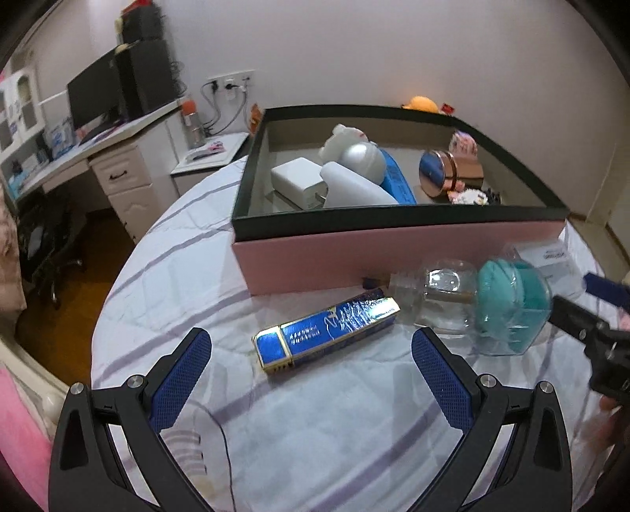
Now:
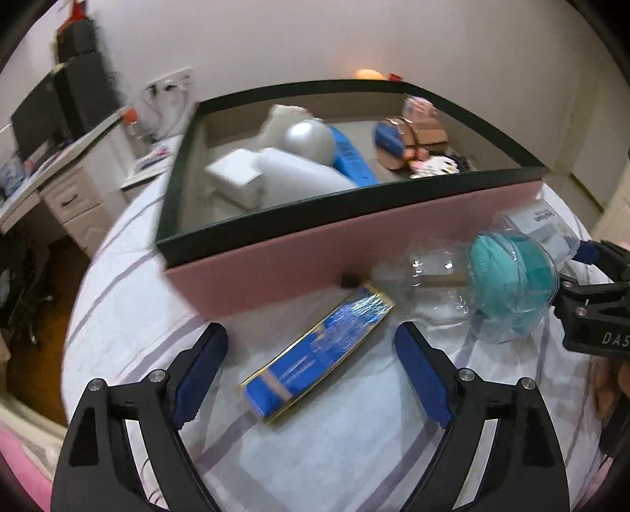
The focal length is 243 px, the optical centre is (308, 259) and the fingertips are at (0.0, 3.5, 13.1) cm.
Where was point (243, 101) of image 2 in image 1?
[305, 114]
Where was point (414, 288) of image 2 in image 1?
[422, 298]
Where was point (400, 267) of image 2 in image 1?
[414, 278]
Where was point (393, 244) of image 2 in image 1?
[414, 257]
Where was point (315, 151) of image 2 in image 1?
[368, 171]
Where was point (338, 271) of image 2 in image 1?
[364, 273]
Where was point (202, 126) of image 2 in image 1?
[266, 131]
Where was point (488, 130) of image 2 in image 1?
[522, 171]
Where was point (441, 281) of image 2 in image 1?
[447, 295]
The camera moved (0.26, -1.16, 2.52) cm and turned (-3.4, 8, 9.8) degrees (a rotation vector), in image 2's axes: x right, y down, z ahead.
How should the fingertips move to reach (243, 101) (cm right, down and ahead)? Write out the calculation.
In image 1: (305, 114)
Lens distortion: too large to triangulate
Estimated depth: about 22.9 cm
Right of the camera: about -7.5 cm
Down from the camera: about -18.2 cm
Offset = (right, down, depth) - fingertips = (-7.5, -18.2, 22.9) - (0.0, 3.5, 13.1) = (-7.5, -21.7, 9.8) cm
Would the fingertips close on that exact spot? no
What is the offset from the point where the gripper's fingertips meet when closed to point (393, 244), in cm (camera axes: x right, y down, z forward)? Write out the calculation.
In image 1: (414, 257)
Lens distortion: too large to triangulate
Estimated depth: about 11.6 cm
Right of the camera = (x - centre x) * depth / focal length = (393 - 308) * 11.6 / 243 = 4.1 cm
Down from the camera = (y - centre y) * depth / focal length = (244 - 259) * 11.6 / 243 = -0.7 cm
Offset = (right, down, depth) - fingertips = (4.1, -0.7, 11.6) - (0.0, 3.5, 13.1) = (4.1, -4.2, -1.5) cm
Would the fingertips close on that exact spot? no
